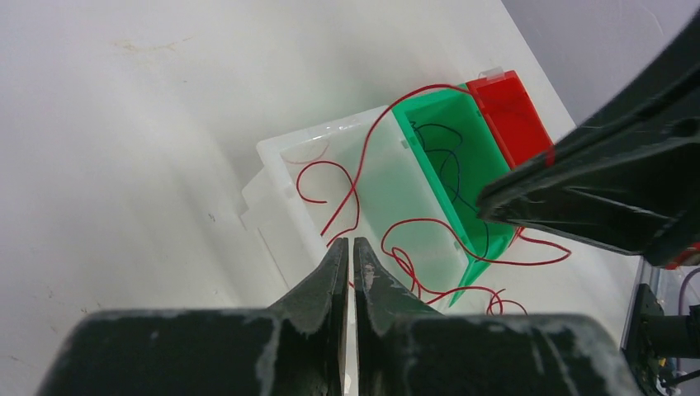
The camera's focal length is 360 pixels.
- distance from camera to the point at (489,46): 59.6 centimeters.
- line length the point at (153,78) to the point at (456,192): 30.6 centimeters.
- Euclidean distance the point at (192,151) to the point at (238,200): 4.9 centimeters.
- camera-to-point at (309,101) distance: 34.2 centimeters.
- more distant of the point at (192,151) / the point at (100,190): The point at (192,151).
- the point at (456,192) depth from viewpoint: 39.8 centimeters.
- camera depth of the point at (153,78): 26.5 centimeters.
